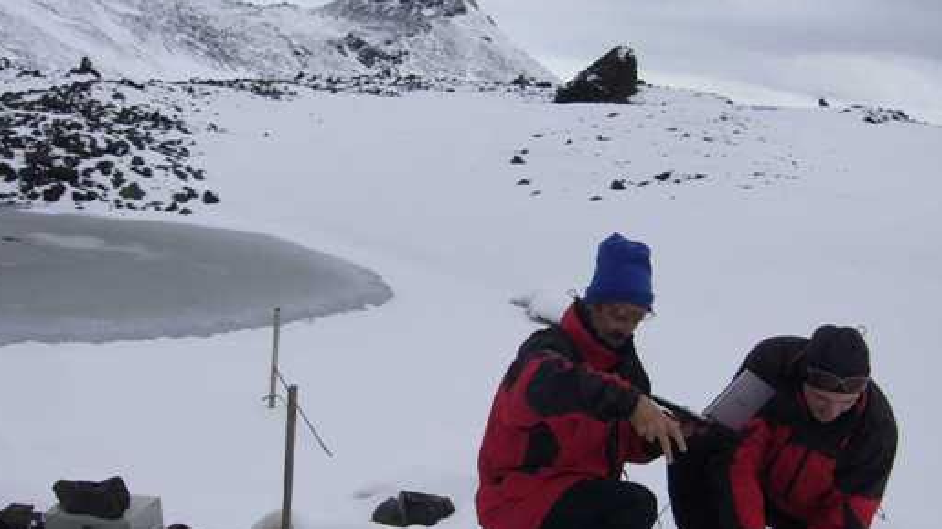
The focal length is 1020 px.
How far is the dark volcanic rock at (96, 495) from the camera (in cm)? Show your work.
Opposite edges: (56, 500), (131, 495)
Physical size ≈ 35.7 cm
Apparent size = √((131 − 56)² + (500 − 495)²) = 75 px
Distance = focal length × physical size / apparent size = 1020 × 35.7 / 75 = 485.5 cm
